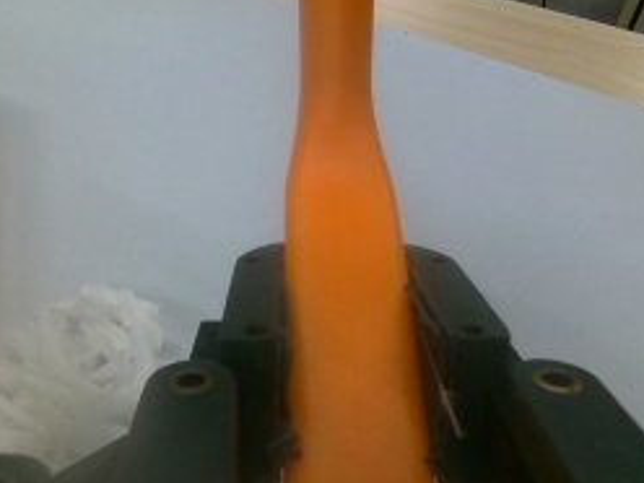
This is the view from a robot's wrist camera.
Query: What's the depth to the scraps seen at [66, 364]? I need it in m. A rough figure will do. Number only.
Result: 0.19
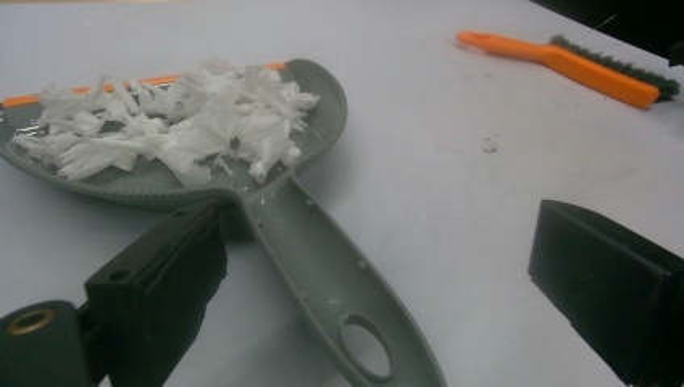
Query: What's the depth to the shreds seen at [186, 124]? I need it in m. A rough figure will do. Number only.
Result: 0.18
